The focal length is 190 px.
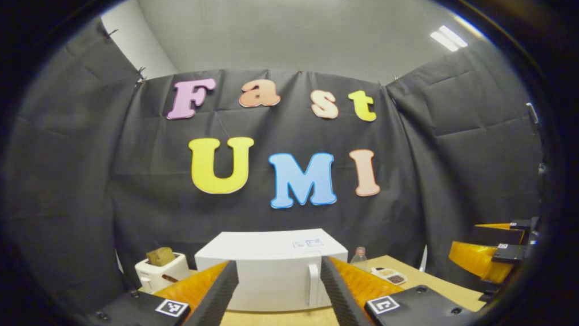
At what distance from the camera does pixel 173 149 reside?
2.875 feet

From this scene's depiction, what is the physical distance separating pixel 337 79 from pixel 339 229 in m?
1.318

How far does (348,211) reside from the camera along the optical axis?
3.279 ft

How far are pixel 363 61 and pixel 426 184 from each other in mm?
2076

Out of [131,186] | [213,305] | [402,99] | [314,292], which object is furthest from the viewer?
[402,99]

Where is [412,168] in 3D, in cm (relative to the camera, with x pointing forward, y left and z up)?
(106.8, -86.3, -2.3)

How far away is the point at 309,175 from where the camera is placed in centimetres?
101.3

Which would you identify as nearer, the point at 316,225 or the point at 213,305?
the point at 213,305

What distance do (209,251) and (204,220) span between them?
0.439 metres

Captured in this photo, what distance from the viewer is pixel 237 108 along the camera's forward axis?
108.1cm

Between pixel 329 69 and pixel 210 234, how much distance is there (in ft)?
8.567

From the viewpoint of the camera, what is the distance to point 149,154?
32.18 inches

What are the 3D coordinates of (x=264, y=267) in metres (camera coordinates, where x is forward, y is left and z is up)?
(0.412, 0.065, -0.318)

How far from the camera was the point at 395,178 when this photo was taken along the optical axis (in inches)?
43.29

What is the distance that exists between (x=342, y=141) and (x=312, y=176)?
34.4cm

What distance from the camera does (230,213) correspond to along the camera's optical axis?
86.8 centimetres

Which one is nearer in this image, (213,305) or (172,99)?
(213,305)

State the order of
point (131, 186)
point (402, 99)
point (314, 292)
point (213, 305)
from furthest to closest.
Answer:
point (402, 99) > point (131, 186) > point (314, 292) > point (213, 305)

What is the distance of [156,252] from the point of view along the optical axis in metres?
0.454

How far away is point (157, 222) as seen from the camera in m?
0.729

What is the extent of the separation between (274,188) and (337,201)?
37.6 centimetres

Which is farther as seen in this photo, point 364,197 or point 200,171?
point 364,197

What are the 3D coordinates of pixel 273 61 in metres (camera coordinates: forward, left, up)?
(2.191, 0.192, 1.633)
